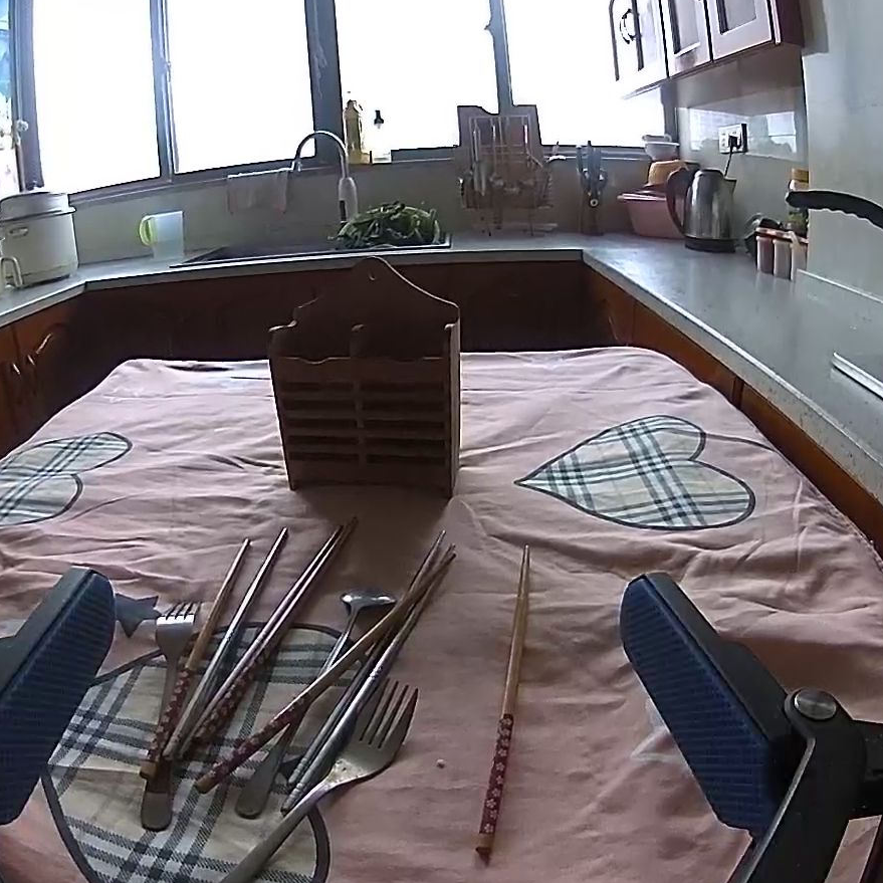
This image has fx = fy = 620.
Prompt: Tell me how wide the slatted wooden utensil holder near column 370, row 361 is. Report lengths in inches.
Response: Around 5.9 inches across.

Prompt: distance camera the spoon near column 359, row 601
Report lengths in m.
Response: The depth is 0.368 metres.

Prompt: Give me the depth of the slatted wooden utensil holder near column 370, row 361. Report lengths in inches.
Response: The slatted wooden utensil holder near column 370, row 361 sits about 18.7 inches away.

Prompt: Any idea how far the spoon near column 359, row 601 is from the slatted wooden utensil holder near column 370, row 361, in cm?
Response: About 18.6 centimetres, straight-line.

